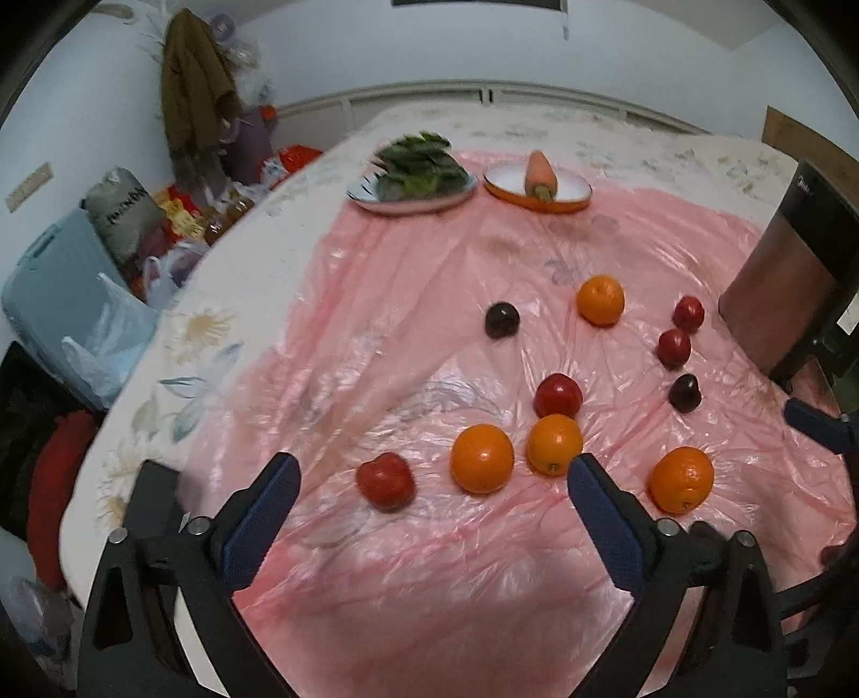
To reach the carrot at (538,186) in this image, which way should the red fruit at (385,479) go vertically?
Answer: up
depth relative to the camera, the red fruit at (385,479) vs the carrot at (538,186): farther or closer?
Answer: closer
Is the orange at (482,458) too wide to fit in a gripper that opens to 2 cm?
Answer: yes
